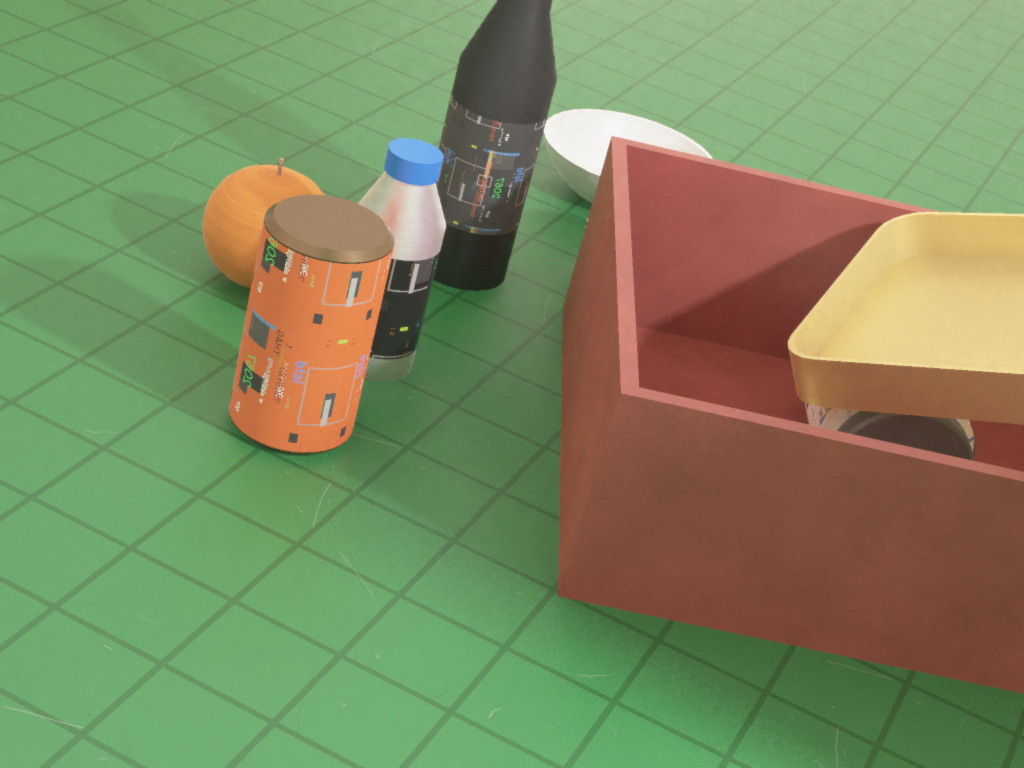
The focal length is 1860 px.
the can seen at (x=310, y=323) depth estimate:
91.7 centimetres.
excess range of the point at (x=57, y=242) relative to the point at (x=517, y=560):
16.2 centimetres.
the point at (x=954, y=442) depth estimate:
98.8 centimetres.
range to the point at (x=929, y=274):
108.5 centimetres.
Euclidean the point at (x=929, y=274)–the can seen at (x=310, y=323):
38.4 centimetres.
